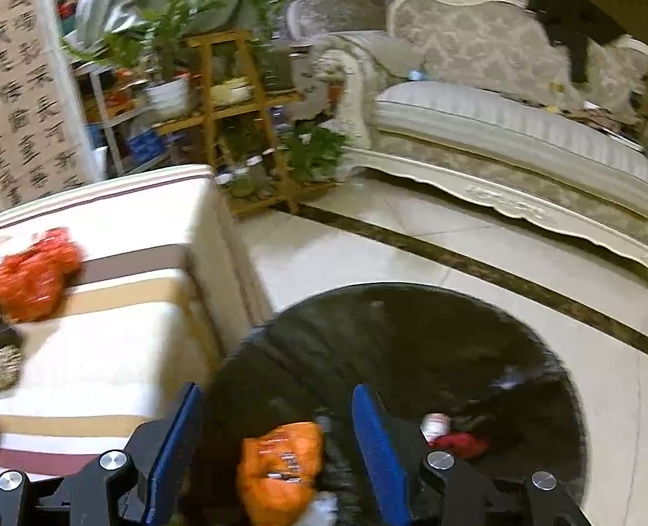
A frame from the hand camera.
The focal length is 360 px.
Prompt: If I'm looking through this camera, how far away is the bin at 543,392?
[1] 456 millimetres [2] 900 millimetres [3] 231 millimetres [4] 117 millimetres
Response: 3

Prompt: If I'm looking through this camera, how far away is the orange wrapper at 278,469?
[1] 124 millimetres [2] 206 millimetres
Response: 2

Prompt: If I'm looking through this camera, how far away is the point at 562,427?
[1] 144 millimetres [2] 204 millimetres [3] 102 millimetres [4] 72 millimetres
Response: 2

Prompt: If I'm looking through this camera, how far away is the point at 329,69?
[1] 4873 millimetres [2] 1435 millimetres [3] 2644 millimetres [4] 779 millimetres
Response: 2

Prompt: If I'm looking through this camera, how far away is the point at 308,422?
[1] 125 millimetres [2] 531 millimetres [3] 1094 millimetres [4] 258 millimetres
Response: 4

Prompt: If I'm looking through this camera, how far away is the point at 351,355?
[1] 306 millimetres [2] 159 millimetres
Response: 1

